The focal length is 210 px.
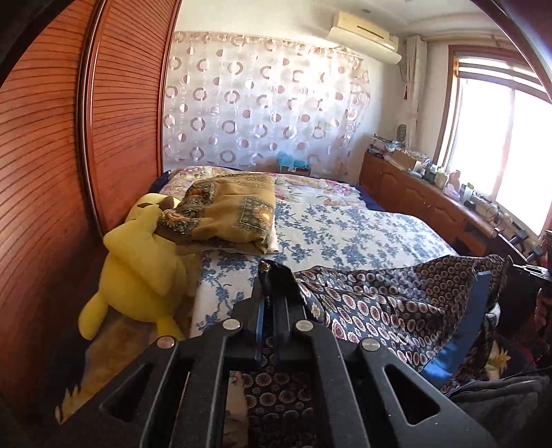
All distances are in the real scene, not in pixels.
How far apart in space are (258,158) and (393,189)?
54.36 inches

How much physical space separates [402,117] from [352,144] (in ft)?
2.489

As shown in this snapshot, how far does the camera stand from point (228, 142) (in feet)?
6.475

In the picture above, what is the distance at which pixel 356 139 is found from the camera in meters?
2.071

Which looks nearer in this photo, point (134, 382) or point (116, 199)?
point (134, 382)

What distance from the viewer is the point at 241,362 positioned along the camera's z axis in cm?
6.3

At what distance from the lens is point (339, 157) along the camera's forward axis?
2.163 meters

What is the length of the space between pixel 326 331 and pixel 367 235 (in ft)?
1.375

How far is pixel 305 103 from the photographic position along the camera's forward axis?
183.3 centimetres

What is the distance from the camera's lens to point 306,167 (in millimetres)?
2045

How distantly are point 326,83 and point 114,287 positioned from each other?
230.3 centimetres

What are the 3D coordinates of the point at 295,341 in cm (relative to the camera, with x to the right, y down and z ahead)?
(0.9, 4.1, 7.2)

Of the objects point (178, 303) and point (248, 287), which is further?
point (178, 303)

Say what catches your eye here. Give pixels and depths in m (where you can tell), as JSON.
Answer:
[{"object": "cluttered wooden cabinet", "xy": [421, 196], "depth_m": 1.417}, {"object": "louvered wooden wardrobe", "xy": [45, 172]}, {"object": "yellow plush toy", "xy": [138, 269], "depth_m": 0.345}, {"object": "circle-patterned curtain", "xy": [262, 100], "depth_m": 1.784}, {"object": "air conditioner", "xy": [365, 34]}, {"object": "sunlit window", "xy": [500, 138]}]

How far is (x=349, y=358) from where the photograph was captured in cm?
6.1

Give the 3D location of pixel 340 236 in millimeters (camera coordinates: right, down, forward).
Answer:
(143, 8, 424)

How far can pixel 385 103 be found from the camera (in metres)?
1.859

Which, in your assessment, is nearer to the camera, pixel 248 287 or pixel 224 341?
pixel 224 341
